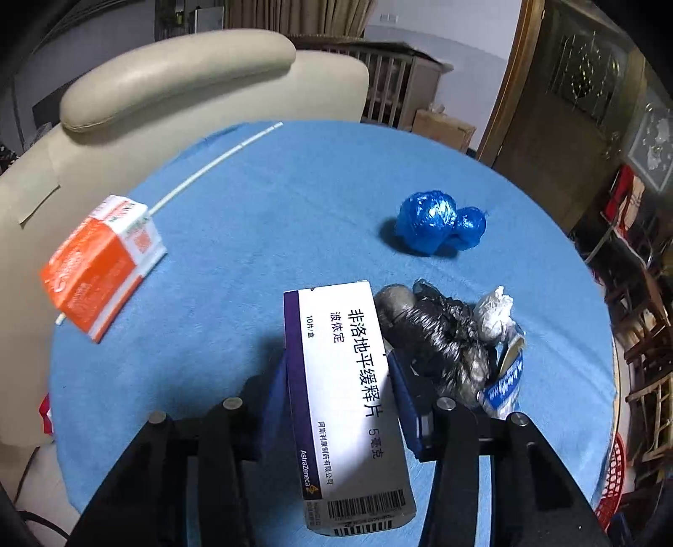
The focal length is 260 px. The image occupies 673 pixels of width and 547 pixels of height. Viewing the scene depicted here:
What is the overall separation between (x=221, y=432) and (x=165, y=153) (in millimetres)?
515

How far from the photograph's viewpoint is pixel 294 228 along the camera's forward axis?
279 millimetres

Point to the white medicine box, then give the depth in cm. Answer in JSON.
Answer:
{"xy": [345, 404], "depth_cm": 9.4}

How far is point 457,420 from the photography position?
6.5 centimetres

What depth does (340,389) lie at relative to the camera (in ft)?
0.323

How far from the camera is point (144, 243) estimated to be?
7.88 inches

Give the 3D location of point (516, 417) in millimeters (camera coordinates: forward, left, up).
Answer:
(62, -60, -43)

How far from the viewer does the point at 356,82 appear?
0.617 metres

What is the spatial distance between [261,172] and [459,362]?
35.3 centimetres

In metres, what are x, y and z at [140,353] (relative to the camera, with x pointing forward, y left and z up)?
(0.173, 0.169, -0.056)

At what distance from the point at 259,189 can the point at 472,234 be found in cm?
27.0

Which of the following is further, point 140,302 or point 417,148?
point 417,148

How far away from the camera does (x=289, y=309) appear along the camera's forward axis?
122 millimetres

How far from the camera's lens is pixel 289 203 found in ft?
1.001

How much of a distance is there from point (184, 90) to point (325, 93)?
41.0 centimetres

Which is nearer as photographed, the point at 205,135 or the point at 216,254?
the point at 216,254

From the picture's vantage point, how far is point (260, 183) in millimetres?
330

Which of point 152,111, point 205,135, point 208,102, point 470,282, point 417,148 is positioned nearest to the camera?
point 470,282
